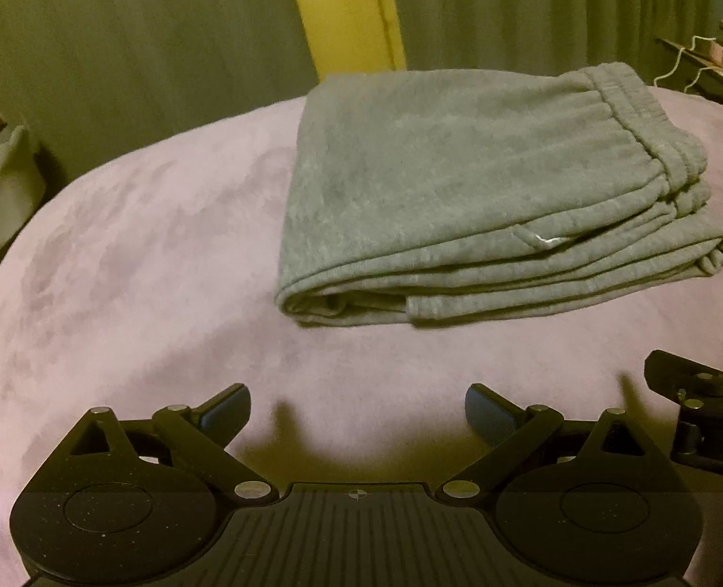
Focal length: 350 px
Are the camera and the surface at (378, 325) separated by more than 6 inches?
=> Yes
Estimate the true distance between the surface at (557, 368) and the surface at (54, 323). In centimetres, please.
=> About 42 centimetres apart.
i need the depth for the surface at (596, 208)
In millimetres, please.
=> About 157 millimetres.
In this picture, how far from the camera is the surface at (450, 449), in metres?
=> It's 0.15 metres away.
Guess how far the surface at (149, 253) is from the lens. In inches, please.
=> Looks like 11 inches.
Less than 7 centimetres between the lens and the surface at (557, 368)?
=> No
